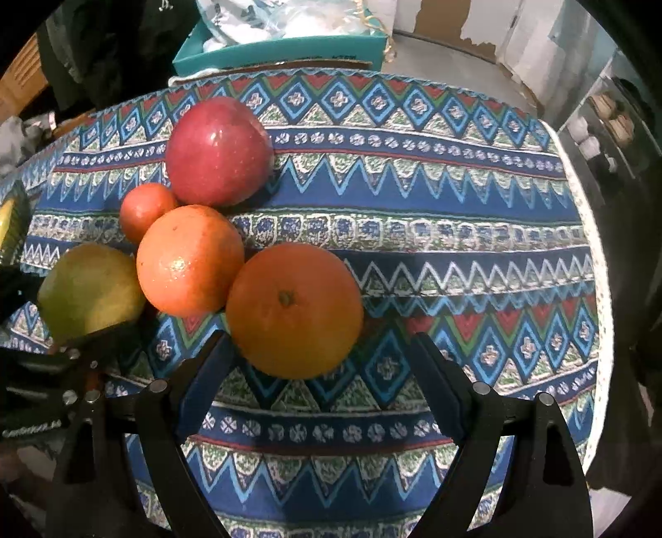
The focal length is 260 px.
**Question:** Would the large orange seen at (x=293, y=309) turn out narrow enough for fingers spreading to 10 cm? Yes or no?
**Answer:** yes

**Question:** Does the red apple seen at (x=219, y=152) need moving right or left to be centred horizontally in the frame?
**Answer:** right

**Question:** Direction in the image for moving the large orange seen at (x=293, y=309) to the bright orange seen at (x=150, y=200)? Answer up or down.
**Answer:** up

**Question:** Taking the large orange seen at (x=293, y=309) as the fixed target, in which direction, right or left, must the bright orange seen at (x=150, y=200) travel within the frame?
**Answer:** right

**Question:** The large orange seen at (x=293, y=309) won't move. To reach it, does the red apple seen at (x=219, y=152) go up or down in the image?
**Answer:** down

